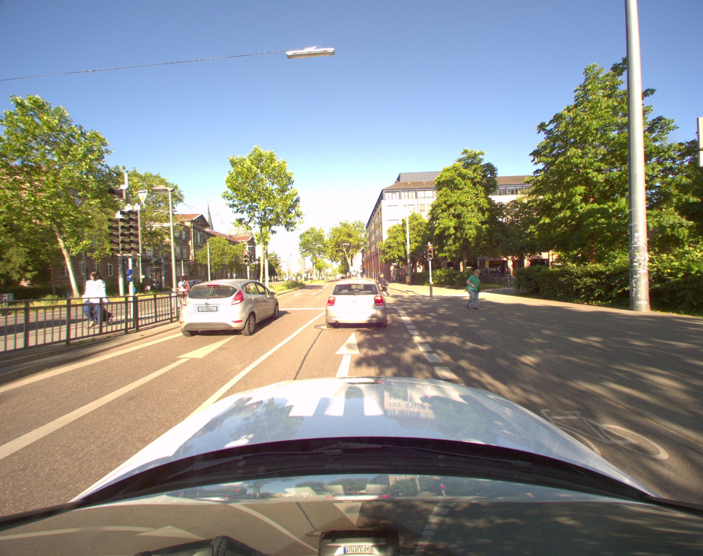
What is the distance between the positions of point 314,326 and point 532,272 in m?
11.9

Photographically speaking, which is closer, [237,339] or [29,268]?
[237,339]

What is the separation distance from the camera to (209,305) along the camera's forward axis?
6420mm

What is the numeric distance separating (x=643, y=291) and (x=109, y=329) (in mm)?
17780

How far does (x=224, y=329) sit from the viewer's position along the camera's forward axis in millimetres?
6332

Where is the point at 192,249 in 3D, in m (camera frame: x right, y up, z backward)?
(-42.02, 6.88, -67.51)

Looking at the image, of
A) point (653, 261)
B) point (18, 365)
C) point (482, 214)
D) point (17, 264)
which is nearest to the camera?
point (18, 365)

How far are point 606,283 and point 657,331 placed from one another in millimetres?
5165

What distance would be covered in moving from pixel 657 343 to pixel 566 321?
2.31 meters

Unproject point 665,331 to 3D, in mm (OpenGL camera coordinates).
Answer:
(6733, -1184, -5728)

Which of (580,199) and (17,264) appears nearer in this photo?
(580,199)

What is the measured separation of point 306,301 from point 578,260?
46.1ft

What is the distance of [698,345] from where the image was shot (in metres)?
4.70

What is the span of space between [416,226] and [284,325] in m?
33.9

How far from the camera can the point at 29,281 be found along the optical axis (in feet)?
101

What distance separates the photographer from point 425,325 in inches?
304

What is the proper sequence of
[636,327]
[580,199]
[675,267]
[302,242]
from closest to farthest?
[636,327], [675,267], [580,199], [302,242]

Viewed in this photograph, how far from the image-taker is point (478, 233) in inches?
826

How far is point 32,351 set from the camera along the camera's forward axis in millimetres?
4886

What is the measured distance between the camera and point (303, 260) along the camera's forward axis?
227ft

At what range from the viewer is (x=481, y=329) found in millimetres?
7023

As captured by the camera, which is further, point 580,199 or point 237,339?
point 580,199

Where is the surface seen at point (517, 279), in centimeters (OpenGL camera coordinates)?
(898, -19, -1464)
